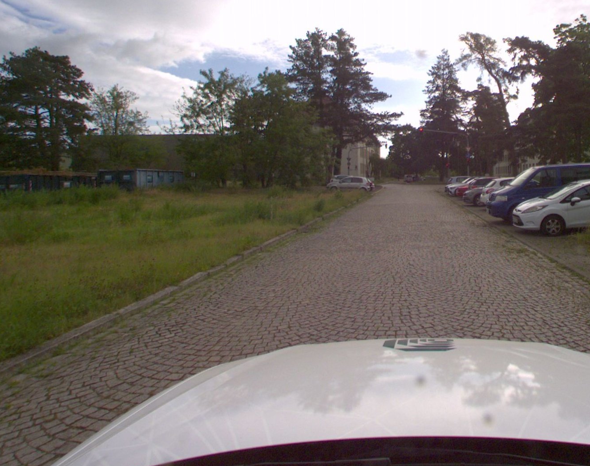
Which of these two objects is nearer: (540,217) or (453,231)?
(540,217)

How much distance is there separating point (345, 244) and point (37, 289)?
218 inches

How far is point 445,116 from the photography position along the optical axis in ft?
233

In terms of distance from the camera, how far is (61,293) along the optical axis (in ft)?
18.7

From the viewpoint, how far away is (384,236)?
35.9 ft

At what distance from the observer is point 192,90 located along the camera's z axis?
117 ft

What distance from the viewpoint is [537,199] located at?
10.8 m

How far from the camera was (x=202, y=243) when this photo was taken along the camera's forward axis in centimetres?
1057

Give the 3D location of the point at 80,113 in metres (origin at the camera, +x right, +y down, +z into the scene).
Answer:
(-30.32, -18.04, 73.24)

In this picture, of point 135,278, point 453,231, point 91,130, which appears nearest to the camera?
point 135,278

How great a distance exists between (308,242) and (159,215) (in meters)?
7.40

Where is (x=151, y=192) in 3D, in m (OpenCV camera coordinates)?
(-8.46, -2.65, 30.36)

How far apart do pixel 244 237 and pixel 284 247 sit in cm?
100

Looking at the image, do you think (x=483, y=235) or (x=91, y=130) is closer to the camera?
(x=483, y=235)

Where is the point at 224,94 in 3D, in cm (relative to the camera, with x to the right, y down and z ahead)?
(-511, -1056, 3496)

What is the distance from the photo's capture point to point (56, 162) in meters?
65.2

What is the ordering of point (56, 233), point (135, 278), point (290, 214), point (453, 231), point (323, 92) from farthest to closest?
point (323, 92) → point (290, 214) → point (56, 233) → point (453, 231) → point (135, 278)

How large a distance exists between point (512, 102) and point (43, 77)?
2391 inches

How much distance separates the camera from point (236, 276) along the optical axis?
764cm

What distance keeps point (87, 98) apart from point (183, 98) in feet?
114

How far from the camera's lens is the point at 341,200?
2402cm

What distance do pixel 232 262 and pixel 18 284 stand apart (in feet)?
9.60

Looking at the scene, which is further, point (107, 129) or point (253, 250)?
point (107, 129)
